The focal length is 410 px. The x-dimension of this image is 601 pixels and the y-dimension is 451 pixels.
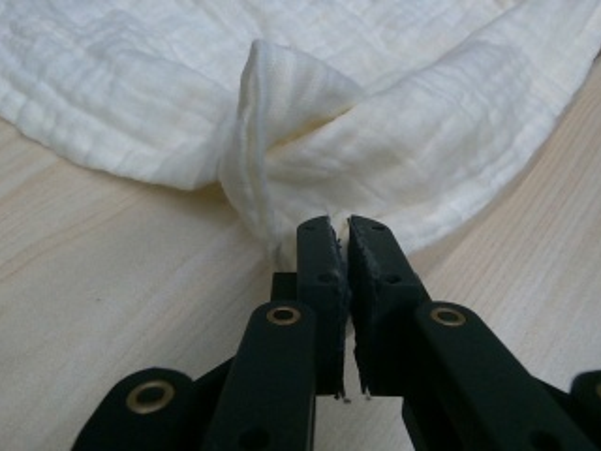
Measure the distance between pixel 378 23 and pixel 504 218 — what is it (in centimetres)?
10.4

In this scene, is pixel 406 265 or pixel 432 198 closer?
pixel 406 265

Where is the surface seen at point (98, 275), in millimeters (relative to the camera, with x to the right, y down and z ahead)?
(-63, 16, 127)

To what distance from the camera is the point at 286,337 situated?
6.6 cm

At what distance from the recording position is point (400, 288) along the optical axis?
7.5cm

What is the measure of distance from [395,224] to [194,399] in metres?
0.083

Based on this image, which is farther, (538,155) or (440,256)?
(538,155)

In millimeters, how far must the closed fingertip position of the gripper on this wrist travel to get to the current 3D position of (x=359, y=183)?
20

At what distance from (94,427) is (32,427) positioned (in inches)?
3.13

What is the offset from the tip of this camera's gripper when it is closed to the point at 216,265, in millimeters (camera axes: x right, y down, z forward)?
(-38, 5, 18)

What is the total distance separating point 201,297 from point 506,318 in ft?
0.322

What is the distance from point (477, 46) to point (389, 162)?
93 millimetres

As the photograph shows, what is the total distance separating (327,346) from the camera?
0.076 metres

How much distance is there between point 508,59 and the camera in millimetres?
168

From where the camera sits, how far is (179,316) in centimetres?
12.4

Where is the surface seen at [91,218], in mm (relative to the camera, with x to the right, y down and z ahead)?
(-69, -2, 135)

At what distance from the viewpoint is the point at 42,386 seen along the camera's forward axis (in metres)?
0.114

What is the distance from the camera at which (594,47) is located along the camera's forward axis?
179 mm

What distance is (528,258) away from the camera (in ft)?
0.462

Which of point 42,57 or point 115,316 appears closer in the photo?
point 115,316

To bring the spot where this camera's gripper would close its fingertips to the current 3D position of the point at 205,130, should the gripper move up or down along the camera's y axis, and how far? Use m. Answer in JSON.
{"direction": "up", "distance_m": 0.041}

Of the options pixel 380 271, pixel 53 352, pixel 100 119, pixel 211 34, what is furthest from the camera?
pixel 211 34

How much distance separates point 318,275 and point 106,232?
86 millimetres

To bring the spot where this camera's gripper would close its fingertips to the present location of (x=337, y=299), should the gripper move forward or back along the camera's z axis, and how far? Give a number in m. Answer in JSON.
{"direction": "back", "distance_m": 0.036}

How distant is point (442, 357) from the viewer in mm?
61

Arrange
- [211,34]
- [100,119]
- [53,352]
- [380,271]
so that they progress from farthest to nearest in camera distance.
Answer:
[211,34], [100,119], [53,352], [380,271]

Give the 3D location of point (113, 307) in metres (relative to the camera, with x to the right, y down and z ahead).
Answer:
(-0.057, 0.025, 0.124)
